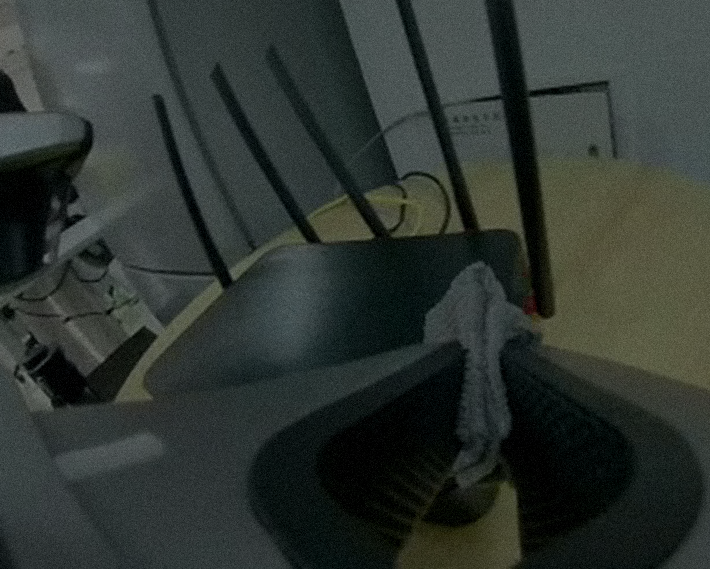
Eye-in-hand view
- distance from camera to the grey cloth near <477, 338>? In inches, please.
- The distance from the camera to the grey cloth near <477, 338> comes out to 4.2 inches.
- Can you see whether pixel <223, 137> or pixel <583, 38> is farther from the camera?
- Comparing pixel <223, 137> with pixel <583, 38>, the object at greater depth is pixel <223, 137>.
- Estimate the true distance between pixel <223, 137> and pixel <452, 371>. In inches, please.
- The straight-line distance between pixel <223, 137> and pixel <452, 371> is 19.7 inches.
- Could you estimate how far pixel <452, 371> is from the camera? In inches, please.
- The camera sees pixel <452, 371> at a depth of 4.0 inches.
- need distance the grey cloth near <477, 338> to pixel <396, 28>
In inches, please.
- Measured point to point, the grey cloth near <477, 338> and pixel <396, 28> are 19.4 inches apart.
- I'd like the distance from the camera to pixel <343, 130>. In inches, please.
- From the lens, pixel <343, 130> is about 27.9 inches away.
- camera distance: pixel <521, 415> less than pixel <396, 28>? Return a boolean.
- True
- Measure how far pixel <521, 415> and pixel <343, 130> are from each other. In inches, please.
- The Euclidean distance from pixel <521, 415> to pixel <343, 130> measures 28.1 inches.
